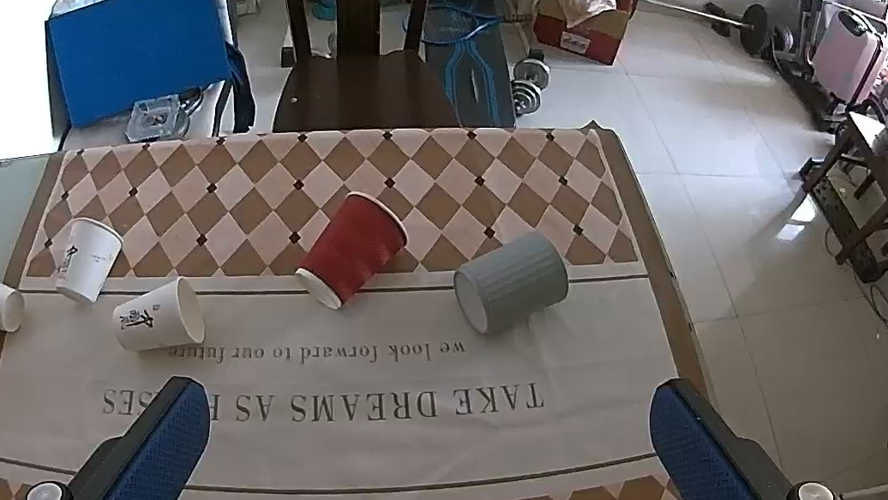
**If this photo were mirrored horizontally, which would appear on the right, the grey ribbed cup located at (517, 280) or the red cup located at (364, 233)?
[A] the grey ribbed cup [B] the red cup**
[B]

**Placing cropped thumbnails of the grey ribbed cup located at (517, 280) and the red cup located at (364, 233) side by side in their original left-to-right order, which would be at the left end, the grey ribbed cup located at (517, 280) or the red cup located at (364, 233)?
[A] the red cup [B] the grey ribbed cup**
[A]

